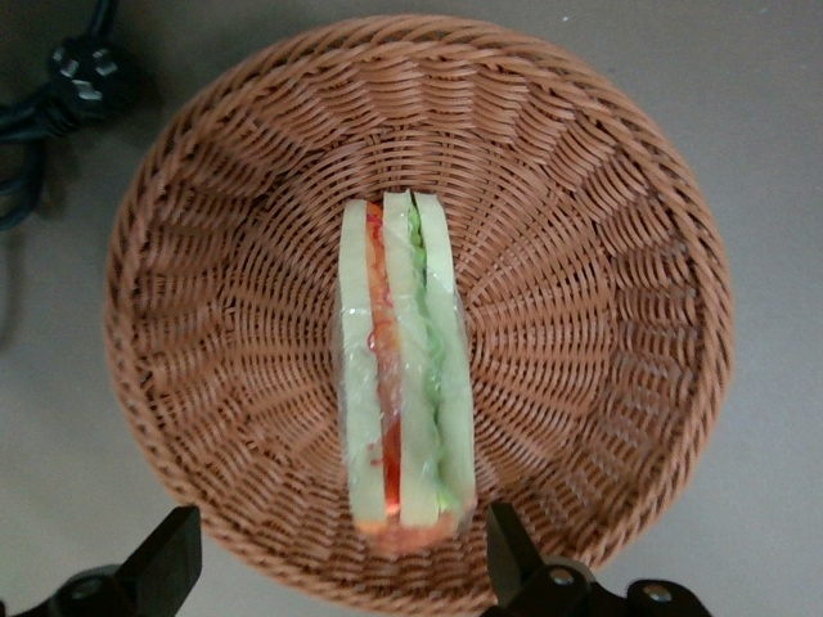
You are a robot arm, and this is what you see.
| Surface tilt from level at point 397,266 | 31° |
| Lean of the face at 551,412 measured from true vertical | 85° |
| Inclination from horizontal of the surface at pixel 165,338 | 58° |
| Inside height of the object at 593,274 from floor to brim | 4.6 cm |
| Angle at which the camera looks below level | 76° |
